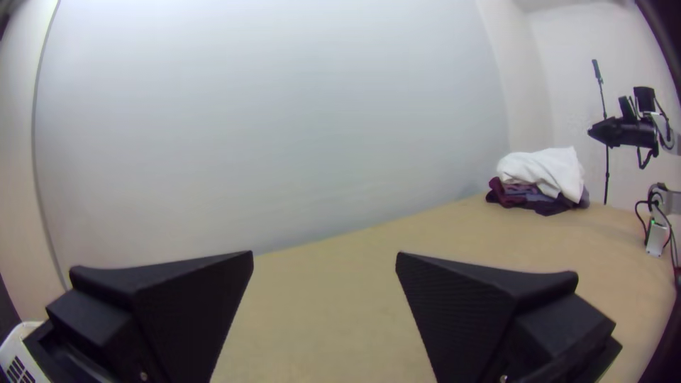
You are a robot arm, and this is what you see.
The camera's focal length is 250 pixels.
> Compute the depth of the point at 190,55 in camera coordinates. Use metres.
0.47
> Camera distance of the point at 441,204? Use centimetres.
78
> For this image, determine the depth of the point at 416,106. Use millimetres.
704
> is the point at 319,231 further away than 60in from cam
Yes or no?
no
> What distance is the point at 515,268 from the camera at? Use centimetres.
30
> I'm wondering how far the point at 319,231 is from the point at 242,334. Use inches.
15
